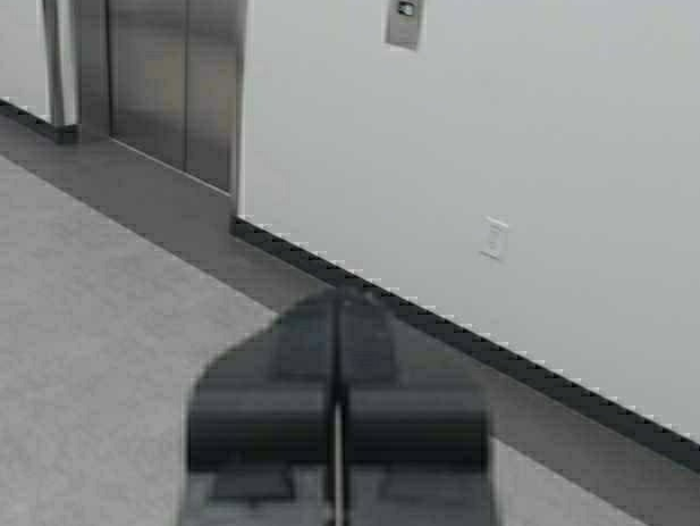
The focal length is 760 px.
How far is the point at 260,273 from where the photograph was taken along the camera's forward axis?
8.725 ft

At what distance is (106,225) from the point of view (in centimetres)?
284.9

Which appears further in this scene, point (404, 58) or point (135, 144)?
point (135, 144)

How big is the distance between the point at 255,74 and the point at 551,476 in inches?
62.21

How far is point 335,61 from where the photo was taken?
2347 millimetres

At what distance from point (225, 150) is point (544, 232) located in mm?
1567

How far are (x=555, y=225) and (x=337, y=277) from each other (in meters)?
0.79

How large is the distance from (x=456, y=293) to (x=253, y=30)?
109.3 cm

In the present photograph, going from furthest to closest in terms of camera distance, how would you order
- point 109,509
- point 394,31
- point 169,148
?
point 169,148 → point 394,31 → point 109,509

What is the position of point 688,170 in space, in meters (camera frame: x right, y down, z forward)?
(0.788, -0.214, 1.785)

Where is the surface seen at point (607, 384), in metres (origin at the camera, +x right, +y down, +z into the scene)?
(0.701, 0.331, 2.067)

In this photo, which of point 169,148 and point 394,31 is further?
point 169,148

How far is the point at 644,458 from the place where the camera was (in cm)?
200.4

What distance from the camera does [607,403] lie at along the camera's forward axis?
207.9 cm

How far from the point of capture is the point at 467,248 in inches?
87.85

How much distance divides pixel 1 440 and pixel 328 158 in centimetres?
127.1

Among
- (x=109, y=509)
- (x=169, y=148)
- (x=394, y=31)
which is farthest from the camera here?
(x=169, y=148)

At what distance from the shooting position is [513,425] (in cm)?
206.2

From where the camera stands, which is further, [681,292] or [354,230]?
[354,230]

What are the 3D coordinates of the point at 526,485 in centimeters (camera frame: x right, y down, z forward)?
(43.5, 54.8, 185.9)

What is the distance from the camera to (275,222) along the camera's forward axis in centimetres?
271.7

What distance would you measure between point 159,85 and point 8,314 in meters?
1.42

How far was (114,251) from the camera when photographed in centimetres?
267.6
